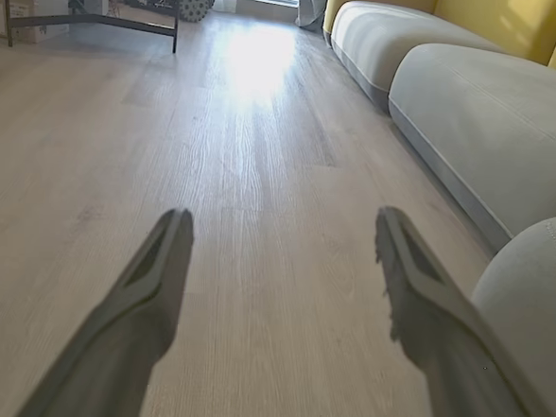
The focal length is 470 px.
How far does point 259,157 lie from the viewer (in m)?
1.39

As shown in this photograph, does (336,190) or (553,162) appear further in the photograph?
(336,190)

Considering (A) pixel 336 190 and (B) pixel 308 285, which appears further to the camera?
(A) pixel 336 190

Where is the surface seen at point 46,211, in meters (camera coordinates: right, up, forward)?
(-0.488, -0.005, 0.999)

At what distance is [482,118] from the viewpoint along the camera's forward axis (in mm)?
1145

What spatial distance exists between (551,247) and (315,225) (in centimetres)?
60.1

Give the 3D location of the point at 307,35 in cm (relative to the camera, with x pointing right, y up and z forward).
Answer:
(21.0, 125.2, 326.0)

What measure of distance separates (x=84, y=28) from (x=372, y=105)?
1589 millimetres

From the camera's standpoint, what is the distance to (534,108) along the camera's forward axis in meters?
1.05

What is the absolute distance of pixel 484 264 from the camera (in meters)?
1.07

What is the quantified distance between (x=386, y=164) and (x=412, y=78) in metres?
0.34

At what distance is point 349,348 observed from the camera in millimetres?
798

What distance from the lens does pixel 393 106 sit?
5.660 ft

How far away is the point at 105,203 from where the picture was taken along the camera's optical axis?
1058 mm

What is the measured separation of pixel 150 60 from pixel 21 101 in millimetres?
735

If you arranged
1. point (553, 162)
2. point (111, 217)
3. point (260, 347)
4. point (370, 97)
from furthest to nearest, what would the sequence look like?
1. point (370, 97)
2. point (111, 217)
3. point (553, 162)
4. point (260, 347)

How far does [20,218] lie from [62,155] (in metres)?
0.30

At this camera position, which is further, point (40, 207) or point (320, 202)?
point (320, 202)

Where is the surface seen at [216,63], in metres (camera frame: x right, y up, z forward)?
(-0.306, 0.709, 2.234)

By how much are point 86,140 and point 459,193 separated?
103.8 cm

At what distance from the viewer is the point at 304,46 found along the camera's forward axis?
2.88 m

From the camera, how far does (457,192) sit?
1248mm

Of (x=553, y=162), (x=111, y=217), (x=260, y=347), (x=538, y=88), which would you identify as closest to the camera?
(x=260, y=347)
